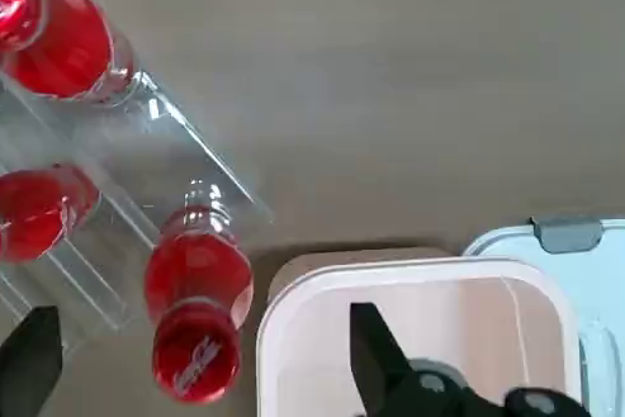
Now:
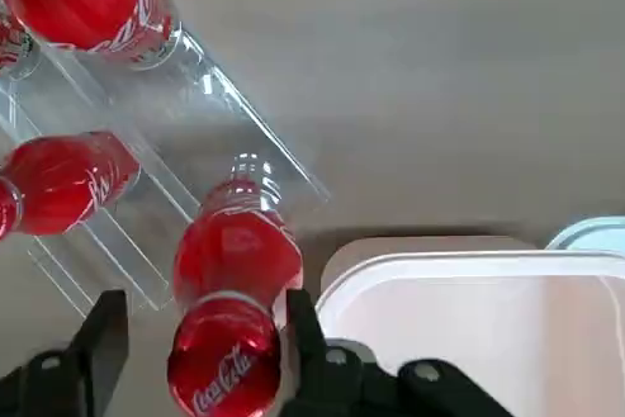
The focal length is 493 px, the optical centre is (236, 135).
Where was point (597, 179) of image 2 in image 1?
[502, 194]
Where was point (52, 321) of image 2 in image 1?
hidden
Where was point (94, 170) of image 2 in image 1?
[63, 200]
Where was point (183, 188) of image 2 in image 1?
[138, 213]
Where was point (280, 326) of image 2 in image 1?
[238, 324]
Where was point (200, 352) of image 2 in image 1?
[177, 345]
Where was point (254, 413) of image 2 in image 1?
[218, 390]
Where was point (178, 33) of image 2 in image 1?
[138, 75]
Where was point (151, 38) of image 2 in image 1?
[115, 82]
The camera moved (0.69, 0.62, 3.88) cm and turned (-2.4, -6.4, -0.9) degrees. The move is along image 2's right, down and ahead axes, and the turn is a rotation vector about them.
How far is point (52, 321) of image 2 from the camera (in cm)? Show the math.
Same point in image 1: hidden, so can't triangulate
Depth by eye ≈ 46.7 cm
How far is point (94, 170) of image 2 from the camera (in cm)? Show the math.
Same point in image 1: (63, 200)
Lens distortion: small
With the camera's turn undone = (63, 200) rotated by (2.4, 6.4, 0.9) degrees = (123, 175)
Disparity in x = 123 − 94 = 29 px
Pixels from centre = 123 − 236 = -113 px
Depth = (focal length × move right − pixels from centre × move ahead) / disparity = (493 × 0.69 − (-113) × 3.88) / 29 = (340.17 − (-438.44)) / 29 = 778.61 / 29 = 26.8 cm
